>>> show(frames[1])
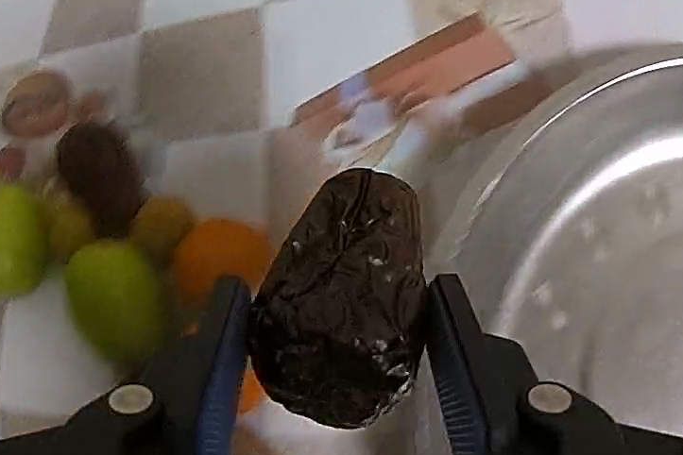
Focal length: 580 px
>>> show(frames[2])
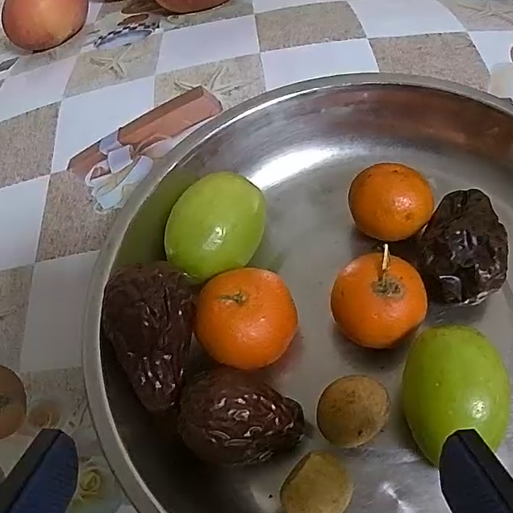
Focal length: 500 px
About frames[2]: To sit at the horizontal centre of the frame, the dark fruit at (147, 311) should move right.
